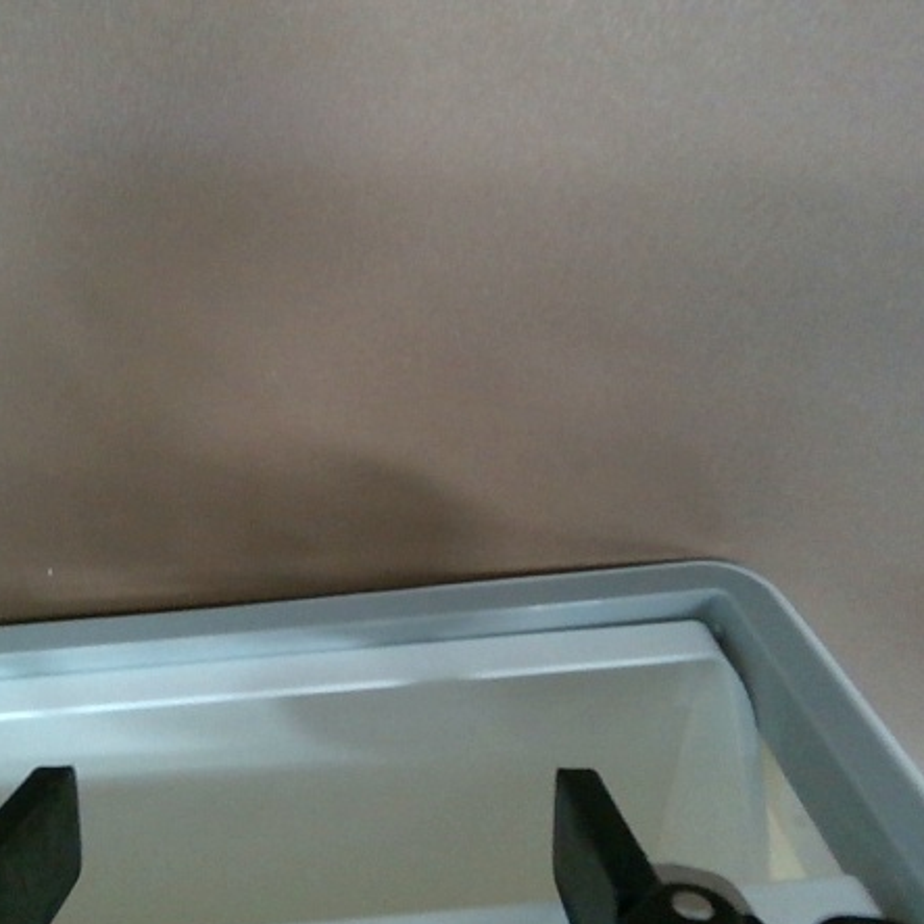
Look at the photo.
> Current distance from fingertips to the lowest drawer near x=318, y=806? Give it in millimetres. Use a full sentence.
The gap between the jaw tips and the lowest drawer near x=318, y=806 is about 57 mm.
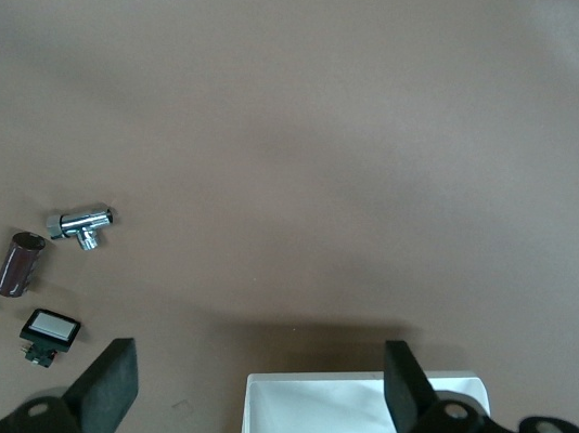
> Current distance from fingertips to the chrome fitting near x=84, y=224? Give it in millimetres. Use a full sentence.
The gap between the jaw tips and the chrome fitting near x=84, y=224 is about 308 mm.
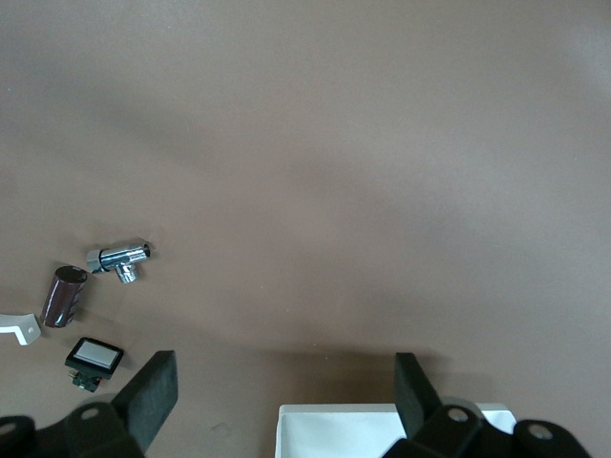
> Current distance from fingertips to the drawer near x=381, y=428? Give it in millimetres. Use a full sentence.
The gap between the jaw tips and the drawer near x=381, y=428 is about 282 mm.
